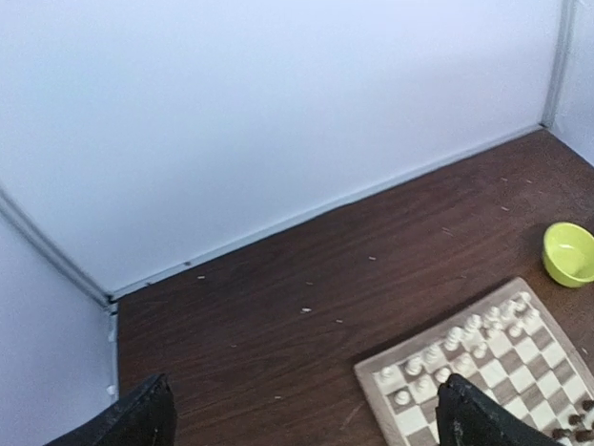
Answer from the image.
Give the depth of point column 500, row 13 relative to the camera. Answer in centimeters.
45.0 centimeters.
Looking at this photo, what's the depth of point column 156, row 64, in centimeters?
37.6 centimeters.
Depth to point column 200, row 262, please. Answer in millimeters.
605 millimeters.
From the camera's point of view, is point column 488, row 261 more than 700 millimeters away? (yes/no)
No.
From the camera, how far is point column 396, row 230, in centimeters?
54.9 centimeters.
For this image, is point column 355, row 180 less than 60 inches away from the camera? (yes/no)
Yes.
